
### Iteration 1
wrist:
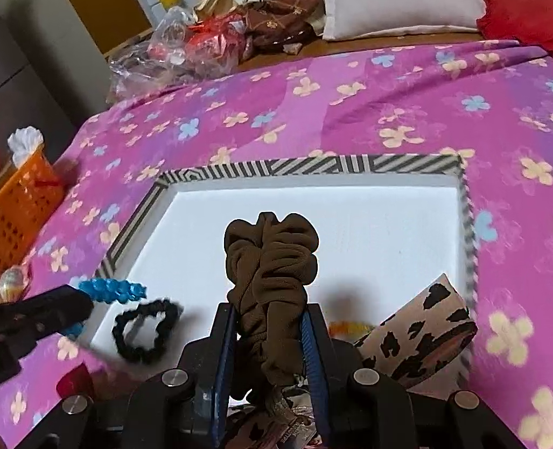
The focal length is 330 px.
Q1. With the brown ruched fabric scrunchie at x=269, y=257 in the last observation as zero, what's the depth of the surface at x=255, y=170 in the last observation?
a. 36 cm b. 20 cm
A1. b.

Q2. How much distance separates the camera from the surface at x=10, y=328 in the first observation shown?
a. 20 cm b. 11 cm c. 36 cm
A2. b.


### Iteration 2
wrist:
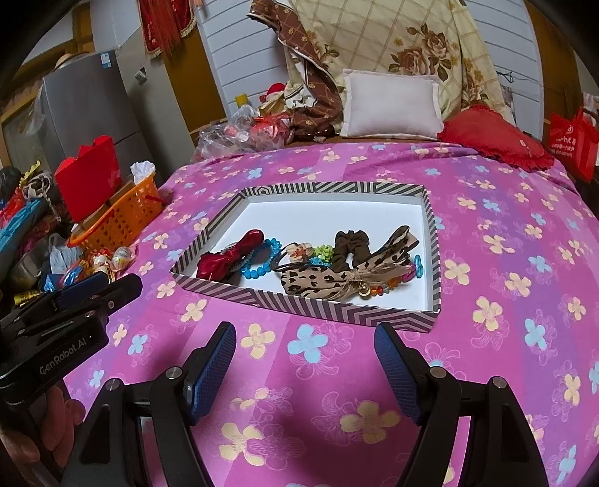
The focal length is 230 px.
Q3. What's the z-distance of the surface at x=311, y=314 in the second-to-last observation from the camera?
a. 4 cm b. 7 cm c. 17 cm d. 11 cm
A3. d.

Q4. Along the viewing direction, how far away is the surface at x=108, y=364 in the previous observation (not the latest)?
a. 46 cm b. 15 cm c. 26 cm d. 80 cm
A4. c.

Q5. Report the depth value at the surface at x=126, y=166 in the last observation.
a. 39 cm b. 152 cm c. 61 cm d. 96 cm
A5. d.

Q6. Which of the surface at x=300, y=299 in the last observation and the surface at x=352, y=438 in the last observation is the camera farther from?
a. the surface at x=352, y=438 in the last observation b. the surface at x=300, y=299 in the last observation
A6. b.

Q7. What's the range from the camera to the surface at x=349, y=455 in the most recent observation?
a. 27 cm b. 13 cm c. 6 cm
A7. b.

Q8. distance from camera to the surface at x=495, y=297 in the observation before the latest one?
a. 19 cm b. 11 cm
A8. a.

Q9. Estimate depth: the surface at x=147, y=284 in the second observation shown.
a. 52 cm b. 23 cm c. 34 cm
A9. c.

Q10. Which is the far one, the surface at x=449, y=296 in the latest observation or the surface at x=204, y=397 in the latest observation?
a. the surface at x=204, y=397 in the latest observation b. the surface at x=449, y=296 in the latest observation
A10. b.

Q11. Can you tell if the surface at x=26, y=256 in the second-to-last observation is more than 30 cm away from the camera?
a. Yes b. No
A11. a.

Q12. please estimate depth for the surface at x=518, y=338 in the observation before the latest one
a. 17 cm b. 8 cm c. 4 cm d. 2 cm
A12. a.

